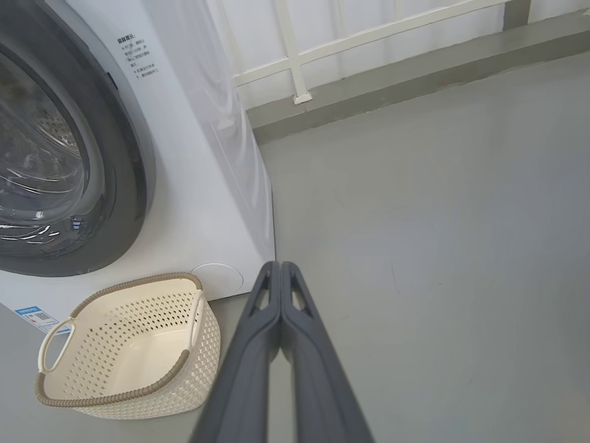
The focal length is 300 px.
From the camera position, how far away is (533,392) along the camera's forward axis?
38.5 cm

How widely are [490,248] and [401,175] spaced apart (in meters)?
0.297

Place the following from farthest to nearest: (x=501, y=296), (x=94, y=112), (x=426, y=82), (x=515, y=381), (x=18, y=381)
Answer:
(x=426, y=82)
(x=18, y=381)
(x=501, y=296)
(x=515, y=381)
(x=94, y=112)

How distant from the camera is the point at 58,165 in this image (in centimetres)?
41.3

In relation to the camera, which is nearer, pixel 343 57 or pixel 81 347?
pixel 81 347

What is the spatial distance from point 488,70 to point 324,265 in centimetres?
100.3

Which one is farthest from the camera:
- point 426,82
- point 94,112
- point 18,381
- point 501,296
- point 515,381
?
point 426,82

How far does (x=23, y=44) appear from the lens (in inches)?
10.90

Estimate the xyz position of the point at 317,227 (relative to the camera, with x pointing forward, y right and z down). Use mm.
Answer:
(724, 52, 16)

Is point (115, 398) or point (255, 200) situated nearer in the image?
point (115, 398)

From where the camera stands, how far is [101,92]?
304mm

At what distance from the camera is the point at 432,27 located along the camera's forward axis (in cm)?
115.0

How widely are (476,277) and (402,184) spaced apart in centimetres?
30.5

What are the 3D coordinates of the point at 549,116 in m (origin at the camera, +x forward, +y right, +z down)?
(0.822, 0.664, -0.275)

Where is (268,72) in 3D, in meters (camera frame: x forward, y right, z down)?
(1.054, -0.092, -0.522)

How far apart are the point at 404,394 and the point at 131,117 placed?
49.5 centimetres

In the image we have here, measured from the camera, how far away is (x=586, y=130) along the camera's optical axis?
29.11 inches

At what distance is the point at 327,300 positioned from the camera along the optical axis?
1.841 feet

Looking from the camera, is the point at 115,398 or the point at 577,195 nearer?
the point at 115,398

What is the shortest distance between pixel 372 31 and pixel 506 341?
102.2cm

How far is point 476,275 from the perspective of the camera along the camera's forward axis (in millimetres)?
528

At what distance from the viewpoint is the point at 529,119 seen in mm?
836

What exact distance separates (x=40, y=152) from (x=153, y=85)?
0.217 meters
